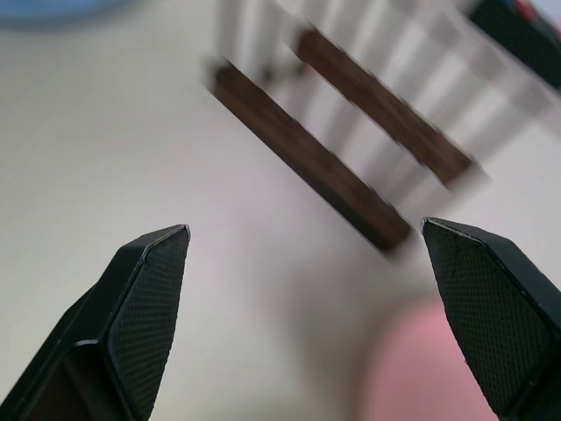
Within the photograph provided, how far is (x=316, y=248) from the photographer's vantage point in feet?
0.817

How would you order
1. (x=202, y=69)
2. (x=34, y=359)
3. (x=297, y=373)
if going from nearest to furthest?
(x=34, y=359)
(x=297, y=373)
(x=202, y=69)

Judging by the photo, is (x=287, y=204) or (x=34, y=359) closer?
(x=34, y=359)

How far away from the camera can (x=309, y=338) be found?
8.50 inches

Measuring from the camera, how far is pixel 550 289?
62 mm

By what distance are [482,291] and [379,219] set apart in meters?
0.186

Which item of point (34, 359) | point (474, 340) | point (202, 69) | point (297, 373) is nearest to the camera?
point (34, 359)

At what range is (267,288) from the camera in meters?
0.227

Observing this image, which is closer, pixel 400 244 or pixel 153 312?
pixel 153 312

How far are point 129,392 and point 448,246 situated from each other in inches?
3.13

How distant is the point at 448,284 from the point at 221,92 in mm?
250

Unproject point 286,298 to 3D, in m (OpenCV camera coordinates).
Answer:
(0.007, 0.058, 0.226)

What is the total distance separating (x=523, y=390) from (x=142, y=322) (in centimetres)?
7.3

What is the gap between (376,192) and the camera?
0.269m

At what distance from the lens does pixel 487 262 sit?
72 millimetres

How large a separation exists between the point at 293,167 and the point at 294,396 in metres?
0.162

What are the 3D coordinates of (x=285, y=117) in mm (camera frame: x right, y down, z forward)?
(8, -78, 287)

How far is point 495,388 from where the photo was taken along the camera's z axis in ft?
0.227

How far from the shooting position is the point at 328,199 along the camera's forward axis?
0.269 metres

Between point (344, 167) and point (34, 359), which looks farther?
point (344, 167)

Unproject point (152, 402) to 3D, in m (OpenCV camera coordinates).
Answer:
(-0.026, 0.040, 0.072)

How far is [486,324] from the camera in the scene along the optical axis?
2.84 inches

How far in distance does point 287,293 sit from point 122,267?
0.170 m
